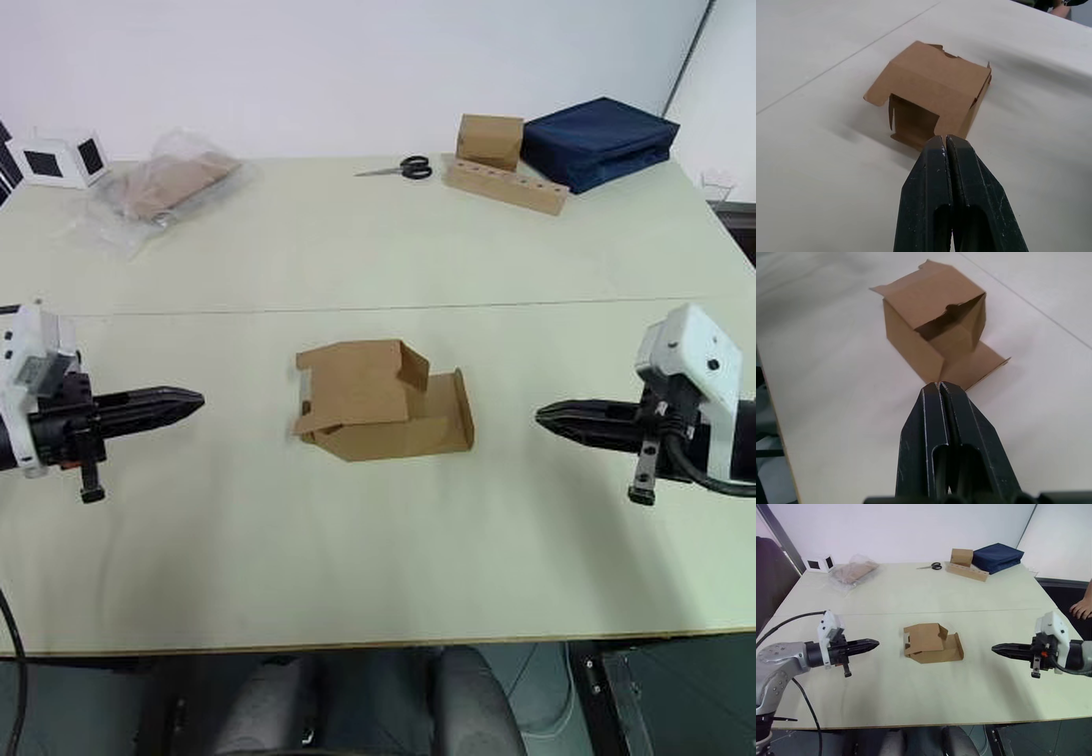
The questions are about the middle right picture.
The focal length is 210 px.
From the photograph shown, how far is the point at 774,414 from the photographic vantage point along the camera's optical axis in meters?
0.24

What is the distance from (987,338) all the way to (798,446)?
0.26m

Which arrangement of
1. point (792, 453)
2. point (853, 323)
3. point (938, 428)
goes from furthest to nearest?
1. point (853, 323)
2. point (792, 453)
3. point (938, 428)

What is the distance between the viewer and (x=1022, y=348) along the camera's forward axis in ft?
0.90

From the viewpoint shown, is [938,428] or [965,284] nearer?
[938,428]

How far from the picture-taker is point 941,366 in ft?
0.67

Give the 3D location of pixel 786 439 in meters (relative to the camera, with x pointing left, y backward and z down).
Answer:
(0.147, -0.221, 0.065)

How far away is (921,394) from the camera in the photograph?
80 millimetres

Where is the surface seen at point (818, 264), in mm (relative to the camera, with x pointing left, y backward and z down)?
(197, -384, -215)

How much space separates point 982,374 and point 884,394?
0.12 metres

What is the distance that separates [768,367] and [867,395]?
0.470 feet

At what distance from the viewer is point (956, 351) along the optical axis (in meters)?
0.27

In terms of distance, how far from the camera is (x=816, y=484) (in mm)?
199

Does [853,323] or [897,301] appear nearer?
[897,301]

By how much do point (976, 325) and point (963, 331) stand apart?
1.70 inches

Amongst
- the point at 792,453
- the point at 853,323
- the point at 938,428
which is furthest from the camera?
the point at 853,323

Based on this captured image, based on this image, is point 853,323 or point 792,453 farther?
point 853,323

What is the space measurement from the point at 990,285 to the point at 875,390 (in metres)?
0.26

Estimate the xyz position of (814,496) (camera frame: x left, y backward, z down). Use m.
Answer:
(0.102, -0.194, 0.110)

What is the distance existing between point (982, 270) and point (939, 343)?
0.19m

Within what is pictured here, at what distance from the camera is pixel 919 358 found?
235mm

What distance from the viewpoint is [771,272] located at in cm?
37.3

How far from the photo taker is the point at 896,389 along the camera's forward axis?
24.6 cm
